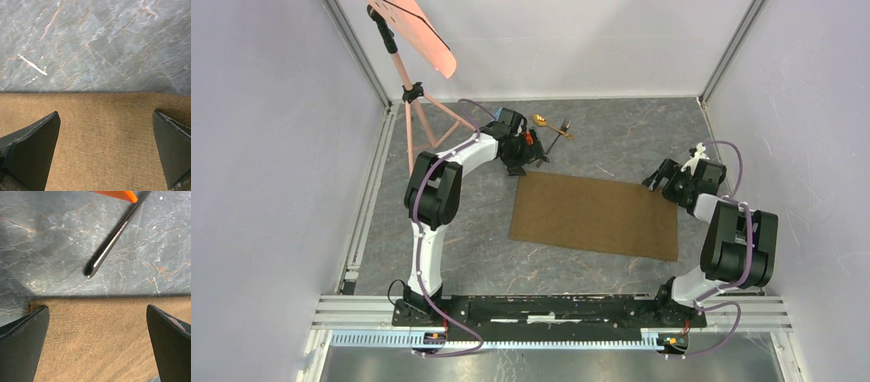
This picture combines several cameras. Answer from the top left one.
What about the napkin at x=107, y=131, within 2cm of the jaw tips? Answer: no
